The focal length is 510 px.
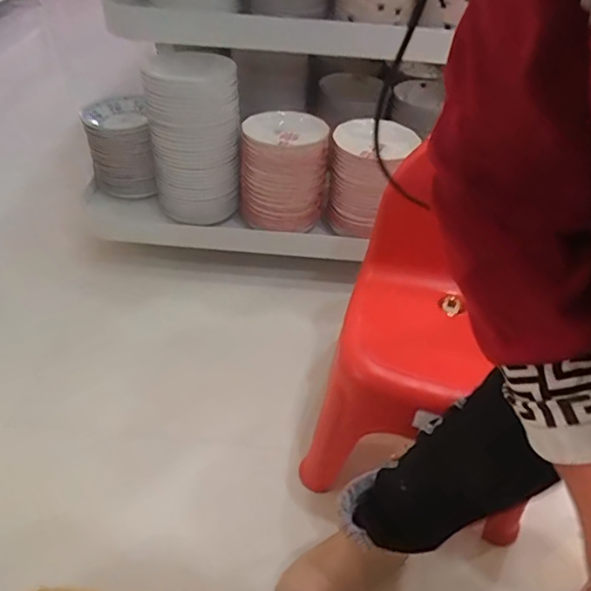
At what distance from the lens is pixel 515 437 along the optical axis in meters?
0.670

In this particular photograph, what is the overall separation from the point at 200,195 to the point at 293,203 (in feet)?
0.718

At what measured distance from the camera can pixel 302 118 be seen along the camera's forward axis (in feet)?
3.726

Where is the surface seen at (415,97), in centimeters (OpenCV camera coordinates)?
(32.9, -54.4, 139.1)

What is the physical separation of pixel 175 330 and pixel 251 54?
0.673 m

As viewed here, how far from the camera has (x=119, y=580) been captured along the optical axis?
2.665 feet

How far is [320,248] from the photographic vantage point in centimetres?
122.2

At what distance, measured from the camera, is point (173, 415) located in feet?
3.994

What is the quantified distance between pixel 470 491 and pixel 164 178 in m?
0.883

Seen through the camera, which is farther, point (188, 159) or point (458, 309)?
point (188, 159)

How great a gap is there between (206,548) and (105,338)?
614mm

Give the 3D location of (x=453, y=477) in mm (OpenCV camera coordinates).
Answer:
(212, 244, 681)

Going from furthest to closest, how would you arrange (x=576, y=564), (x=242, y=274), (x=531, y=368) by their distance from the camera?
(x=242, y=274), (x=576, y=564), (x=531, y=368)

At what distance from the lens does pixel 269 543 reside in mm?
885

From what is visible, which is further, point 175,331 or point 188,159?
point 175,331

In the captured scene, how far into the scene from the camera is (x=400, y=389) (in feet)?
2.451

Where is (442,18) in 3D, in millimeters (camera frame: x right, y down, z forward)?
(288, -543, 994)

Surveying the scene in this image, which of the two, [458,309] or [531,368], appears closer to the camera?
[531,368]

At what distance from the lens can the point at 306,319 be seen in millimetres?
1241

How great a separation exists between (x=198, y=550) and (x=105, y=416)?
18.17 inches

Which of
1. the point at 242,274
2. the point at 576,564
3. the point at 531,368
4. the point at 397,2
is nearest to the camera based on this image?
the point at 531,368

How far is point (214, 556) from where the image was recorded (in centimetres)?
86.1

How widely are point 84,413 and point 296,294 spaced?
1.965ft
